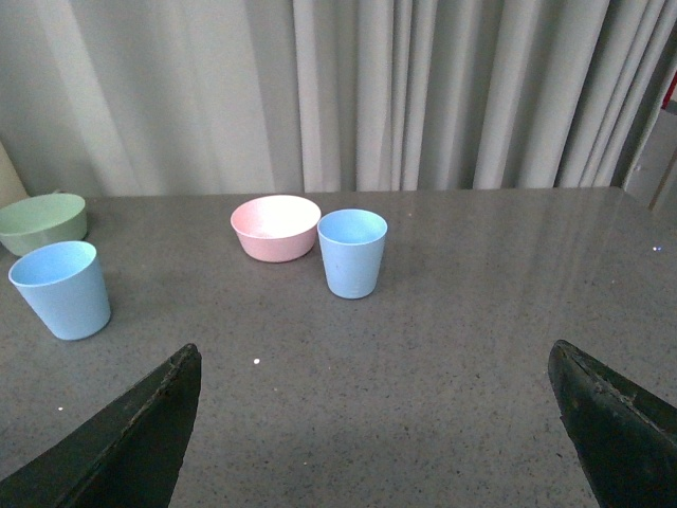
Is the cup near (x=61, y=285) to the gripper's left or to its right? Use a full sentence.
To grasp the cup near (x=61, y=285), the jaws have to slide left.

